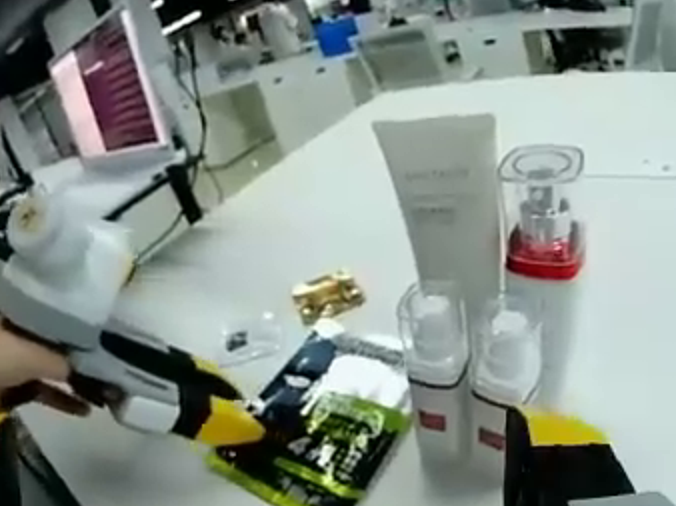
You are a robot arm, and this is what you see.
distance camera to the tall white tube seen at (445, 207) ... 20.1 cm
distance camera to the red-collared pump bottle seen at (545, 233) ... 17.4 cm
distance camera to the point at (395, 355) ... 32.5 cm
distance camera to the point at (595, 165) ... 49.2 cm
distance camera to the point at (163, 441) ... 29.9 cm
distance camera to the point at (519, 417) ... 10.1 cm
